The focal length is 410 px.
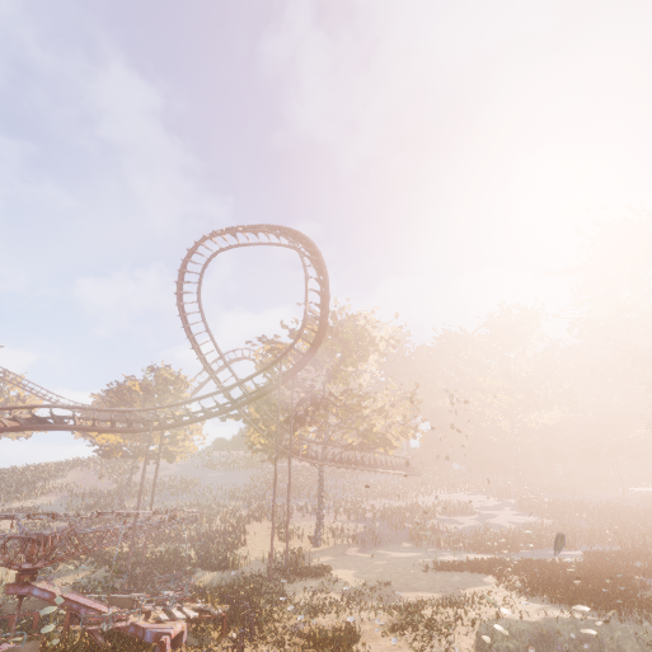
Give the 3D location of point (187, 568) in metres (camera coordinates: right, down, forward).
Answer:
(-7.73, 13.79, 23.01)

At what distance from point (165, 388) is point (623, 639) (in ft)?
139

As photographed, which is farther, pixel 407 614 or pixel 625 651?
pixel 407 614

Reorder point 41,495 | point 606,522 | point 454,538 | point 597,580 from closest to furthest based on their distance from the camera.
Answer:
point 597,580
point 454,538
point 606,522
point 41,495

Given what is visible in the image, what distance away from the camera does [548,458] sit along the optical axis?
75119 mm

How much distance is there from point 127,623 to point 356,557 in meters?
21.0

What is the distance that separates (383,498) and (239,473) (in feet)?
88.2

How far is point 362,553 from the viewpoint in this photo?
2975 cm

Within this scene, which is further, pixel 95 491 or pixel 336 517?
pixel 95 491

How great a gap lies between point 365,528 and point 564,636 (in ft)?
86.6

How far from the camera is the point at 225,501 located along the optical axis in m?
49.5

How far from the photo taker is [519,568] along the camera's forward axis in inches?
739

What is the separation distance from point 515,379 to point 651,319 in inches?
935

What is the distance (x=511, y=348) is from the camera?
2233 inches

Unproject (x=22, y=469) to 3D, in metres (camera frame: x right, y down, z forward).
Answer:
(-43.11, 20.83, 60.77)

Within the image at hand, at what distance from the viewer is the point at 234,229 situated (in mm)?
30150

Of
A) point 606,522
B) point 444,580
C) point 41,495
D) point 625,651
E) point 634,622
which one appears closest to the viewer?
point 625,651

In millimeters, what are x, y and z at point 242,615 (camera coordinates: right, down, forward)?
(-3039, 10726, 14776)

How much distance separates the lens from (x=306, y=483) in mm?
58741

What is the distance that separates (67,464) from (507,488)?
66.2m

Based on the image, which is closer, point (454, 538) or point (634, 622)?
point (634, 622)

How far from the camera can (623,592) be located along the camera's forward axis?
13.3 m

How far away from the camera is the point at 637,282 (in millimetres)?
55954
